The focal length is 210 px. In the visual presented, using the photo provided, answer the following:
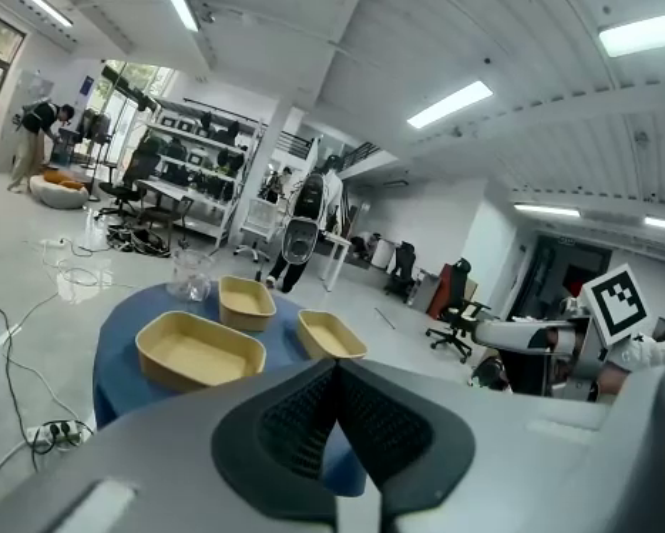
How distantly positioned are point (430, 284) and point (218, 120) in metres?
4.339

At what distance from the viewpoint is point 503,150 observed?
94.08 inches

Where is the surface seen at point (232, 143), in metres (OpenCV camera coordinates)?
(-1.430, -1.752, 2.658)

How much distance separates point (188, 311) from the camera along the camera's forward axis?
1.219 feet

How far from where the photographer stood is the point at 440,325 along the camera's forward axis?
3285 millimetres

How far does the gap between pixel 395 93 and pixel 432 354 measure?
330.0 cm

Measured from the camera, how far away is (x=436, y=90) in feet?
6.411

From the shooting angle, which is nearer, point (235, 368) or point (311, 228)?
point (235, 368)

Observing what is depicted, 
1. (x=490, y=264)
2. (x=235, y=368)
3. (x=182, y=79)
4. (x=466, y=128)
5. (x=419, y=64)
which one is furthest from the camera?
(x=182, y=79)

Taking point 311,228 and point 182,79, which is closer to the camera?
point 311,228

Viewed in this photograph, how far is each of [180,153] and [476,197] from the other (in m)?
5.000

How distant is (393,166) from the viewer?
4.486 m

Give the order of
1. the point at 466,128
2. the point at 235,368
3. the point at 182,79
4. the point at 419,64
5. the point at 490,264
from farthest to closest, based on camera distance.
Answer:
the point at 182,79 → the point at 490,264 → the point at 466,128 → the point at 419,64 → the point at 235,368

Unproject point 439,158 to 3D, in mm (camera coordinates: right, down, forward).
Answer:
(1998, -2002, 3518)

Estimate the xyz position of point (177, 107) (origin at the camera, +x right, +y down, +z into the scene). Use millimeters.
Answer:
(-2357, -2376, 2367)

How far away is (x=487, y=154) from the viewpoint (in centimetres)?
268.8

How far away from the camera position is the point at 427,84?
192.4 cm

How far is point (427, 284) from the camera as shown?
365.2 cm

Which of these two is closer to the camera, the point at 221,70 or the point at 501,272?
the point at 221,70

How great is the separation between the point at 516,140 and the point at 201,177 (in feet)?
13.866

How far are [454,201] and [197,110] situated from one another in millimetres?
4772

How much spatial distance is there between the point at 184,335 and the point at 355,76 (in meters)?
3.284

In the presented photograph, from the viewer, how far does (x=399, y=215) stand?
5305 millimetres
